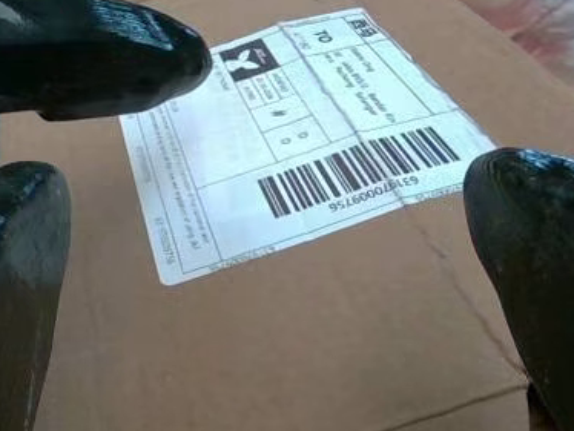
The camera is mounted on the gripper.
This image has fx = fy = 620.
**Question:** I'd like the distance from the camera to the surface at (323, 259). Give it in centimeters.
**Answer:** 15.3 cm.

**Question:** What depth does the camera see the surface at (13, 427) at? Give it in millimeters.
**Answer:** 67 mm.

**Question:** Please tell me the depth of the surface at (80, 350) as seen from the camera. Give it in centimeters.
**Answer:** 14.4 cm.

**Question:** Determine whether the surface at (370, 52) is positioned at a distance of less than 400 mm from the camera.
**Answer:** Yes.

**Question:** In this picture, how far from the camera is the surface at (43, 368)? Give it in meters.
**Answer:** 0.081 m.

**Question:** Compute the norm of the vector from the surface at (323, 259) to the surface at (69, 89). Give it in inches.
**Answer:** 2.8 in.

